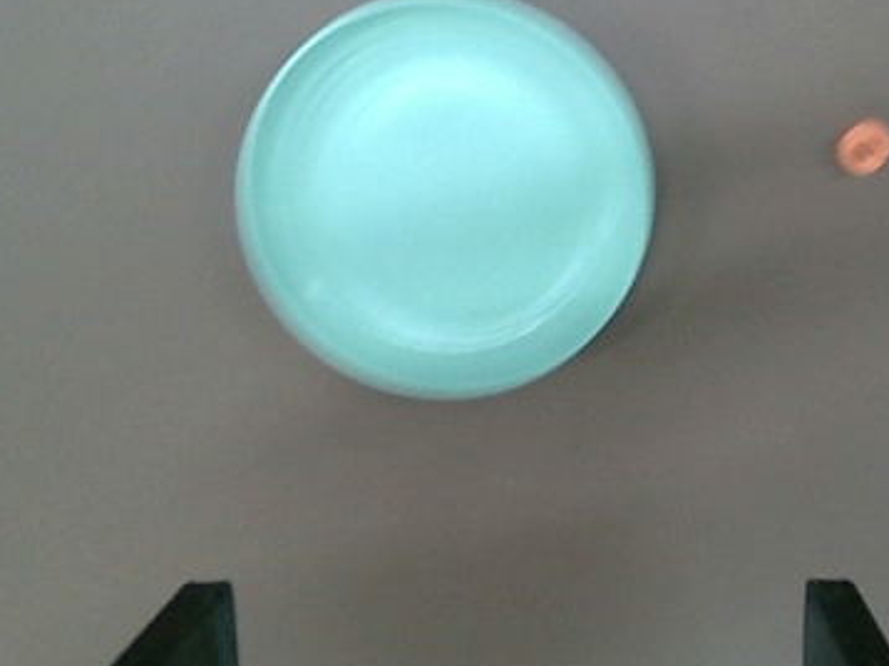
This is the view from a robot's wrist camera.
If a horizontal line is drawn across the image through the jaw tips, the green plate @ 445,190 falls above it.
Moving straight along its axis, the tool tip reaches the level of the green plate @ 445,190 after 32.3 cm.
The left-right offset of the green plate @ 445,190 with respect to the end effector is 5.9 cm left.
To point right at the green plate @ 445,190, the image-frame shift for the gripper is up.
